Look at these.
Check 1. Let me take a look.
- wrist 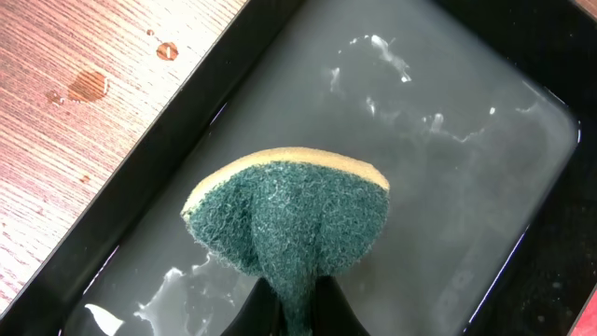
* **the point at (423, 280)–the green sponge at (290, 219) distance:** 0.113 metres
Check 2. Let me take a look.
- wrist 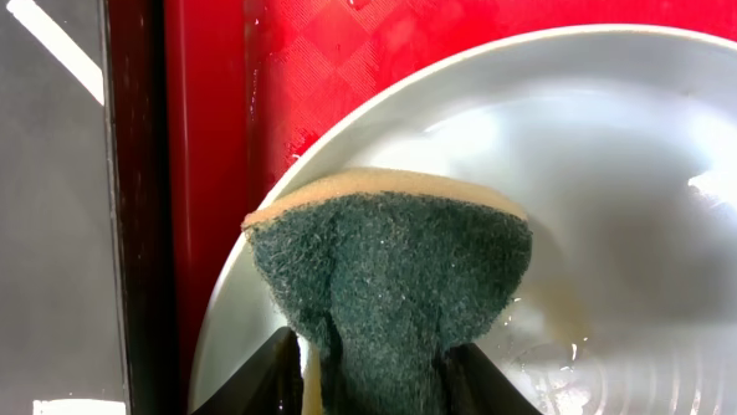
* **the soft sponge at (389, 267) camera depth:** 0.084 metres
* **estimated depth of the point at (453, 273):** 0.086 metres
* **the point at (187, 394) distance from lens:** 0.096 metres
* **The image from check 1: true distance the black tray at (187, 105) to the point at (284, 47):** 0.063 metres
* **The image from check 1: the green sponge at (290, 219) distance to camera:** 0.081 metres
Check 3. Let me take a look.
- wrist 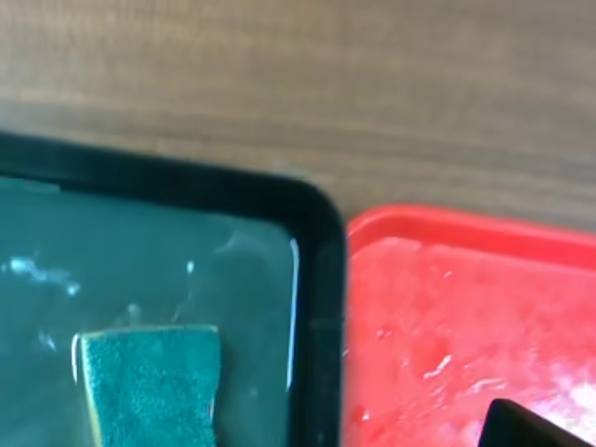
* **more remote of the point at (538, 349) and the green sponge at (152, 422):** the point at (538, 349)
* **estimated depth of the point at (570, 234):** 0.304 metres
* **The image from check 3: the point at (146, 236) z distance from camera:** 0.242 metres
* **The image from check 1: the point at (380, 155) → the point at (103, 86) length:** 0.144 metres
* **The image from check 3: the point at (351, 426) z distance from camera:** 0.252 metres
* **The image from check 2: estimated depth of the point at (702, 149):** 0.108 metres
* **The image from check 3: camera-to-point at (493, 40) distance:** 0.348 metres
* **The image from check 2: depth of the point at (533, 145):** 0.107 metres
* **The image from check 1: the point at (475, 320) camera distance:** 0.159 metres
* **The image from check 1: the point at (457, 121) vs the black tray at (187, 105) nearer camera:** the black tray at (187, 105)
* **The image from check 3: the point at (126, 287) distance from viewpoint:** 0.233 metres
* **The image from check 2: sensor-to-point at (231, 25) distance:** 0.098 metres
